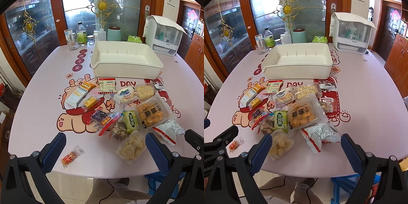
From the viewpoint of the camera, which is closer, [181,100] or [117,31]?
[181,100]

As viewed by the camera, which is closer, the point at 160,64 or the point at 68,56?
the point at 160,64

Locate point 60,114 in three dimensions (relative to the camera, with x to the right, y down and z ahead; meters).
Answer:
(-0.153, 0.044, 0.328)

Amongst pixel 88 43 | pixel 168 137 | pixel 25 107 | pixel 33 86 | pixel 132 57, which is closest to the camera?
pixel 168 137

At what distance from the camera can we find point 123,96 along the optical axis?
0.301m

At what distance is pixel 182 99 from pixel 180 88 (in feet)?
0.241

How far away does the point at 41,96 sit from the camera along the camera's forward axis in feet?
1.266

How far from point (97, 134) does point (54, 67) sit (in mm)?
476

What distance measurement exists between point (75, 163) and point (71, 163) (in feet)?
0.041

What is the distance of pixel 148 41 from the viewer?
1.888 ft

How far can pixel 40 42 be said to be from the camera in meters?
1.271

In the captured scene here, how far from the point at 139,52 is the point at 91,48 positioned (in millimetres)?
326

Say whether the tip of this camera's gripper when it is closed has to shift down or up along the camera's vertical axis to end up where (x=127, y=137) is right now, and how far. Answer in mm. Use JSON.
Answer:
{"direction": "down", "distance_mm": 57}

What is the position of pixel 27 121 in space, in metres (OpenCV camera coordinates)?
(-0.322, 0.078, 0.315)

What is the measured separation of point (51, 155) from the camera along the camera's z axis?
70 mm

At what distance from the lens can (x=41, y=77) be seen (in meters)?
0.466

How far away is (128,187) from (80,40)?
1373 millimetres

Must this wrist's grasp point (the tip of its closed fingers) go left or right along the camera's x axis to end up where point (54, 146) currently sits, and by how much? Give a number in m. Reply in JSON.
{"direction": "left", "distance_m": 0.050}

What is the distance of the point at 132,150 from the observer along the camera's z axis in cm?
22.1

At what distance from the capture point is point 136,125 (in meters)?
0.269

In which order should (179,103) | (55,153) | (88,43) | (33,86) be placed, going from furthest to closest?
(88,43) → (33,86) → (179,103) → (55,153)

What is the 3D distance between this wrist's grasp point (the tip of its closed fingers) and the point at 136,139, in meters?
0.147

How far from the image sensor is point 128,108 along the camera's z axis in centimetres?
32.9

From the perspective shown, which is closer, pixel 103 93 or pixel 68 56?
pixel 103 93

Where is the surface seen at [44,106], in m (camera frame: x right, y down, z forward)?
(-0.244, 0.015, 0.353)

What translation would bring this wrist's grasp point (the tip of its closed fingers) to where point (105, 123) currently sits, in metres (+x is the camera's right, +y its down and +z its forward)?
(0.005, 0.017, 0.131)

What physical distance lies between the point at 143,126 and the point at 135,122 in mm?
25
